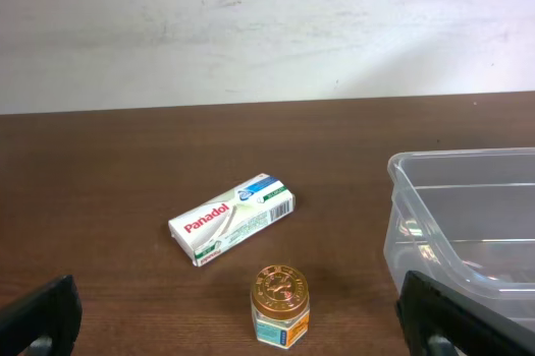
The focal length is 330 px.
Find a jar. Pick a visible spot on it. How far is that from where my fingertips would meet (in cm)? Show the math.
Where the fingertips would meet: at (239, 290), depth ~ 9.5 cm
Jar: at (278, 289), depth ~ 22.4 cm
Ahead = object depth - fingertip depth = 22.4 - 9.5 = 12.9 cm
Right of the fingertips ~ 2.5 cm
Down from the fingertips ~ 4.5 cm
Distance = sqrt(ahead**2 + right**2 + down**2) = sqrt(12.9**2 + 2.5**2 + 4.5**2) = 13.9 cm
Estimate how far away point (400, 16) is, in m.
0.535
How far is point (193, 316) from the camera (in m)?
0.268
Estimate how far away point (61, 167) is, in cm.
47.1
